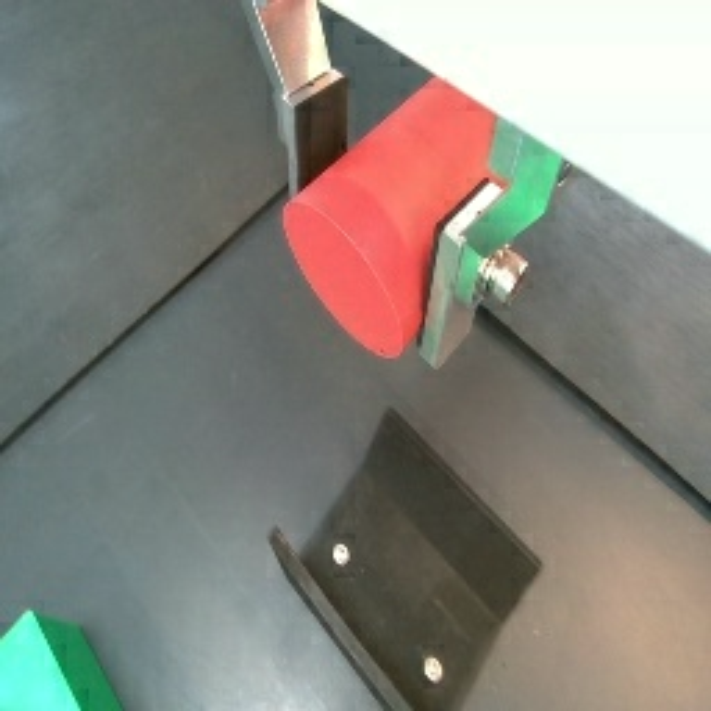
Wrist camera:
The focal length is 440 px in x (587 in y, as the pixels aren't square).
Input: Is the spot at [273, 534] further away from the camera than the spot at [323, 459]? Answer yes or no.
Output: No
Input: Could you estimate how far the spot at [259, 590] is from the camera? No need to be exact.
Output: 29 cm
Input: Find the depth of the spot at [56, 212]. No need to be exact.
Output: 33 cm
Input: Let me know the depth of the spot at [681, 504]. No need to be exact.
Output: 31 cm
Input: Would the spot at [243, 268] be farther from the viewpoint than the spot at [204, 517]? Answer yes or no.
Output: Yes
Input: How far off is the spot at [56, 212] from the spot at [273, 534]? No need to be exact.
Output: 26 cm
